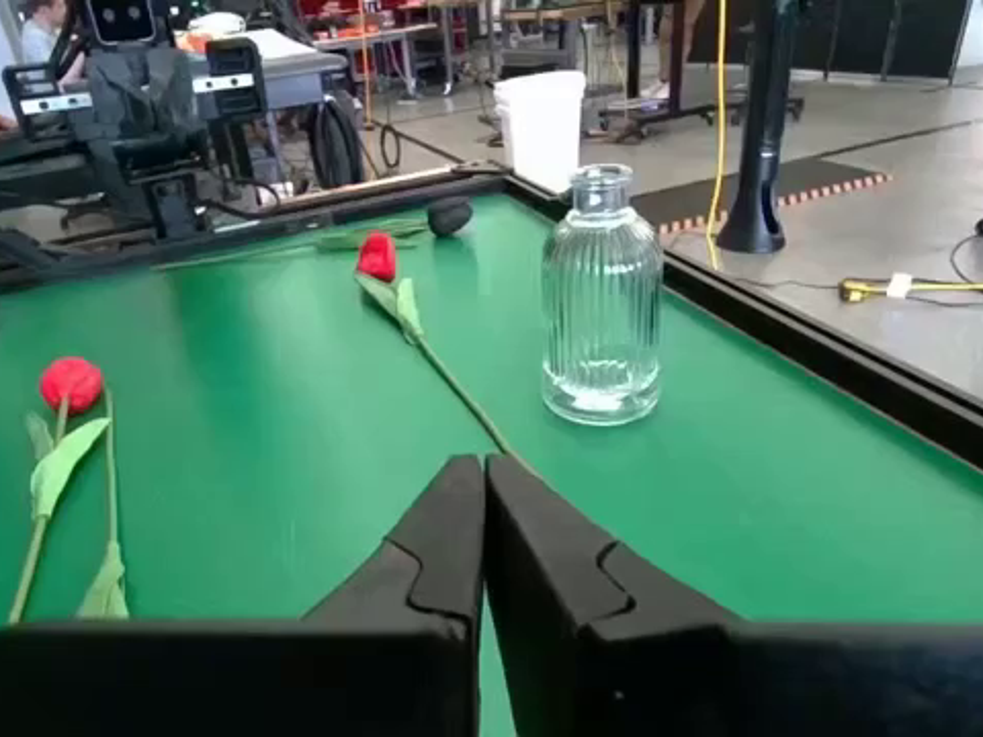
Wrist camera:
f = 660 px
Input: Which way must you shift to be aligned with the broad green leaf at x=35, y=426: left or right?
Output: left
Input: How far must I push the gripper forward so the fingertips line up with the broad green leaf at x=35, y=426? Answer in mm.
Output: 281 mm
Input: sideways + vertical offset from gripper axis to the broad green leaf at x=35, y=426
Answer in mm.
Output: left by 255 mm, down by 123 mm
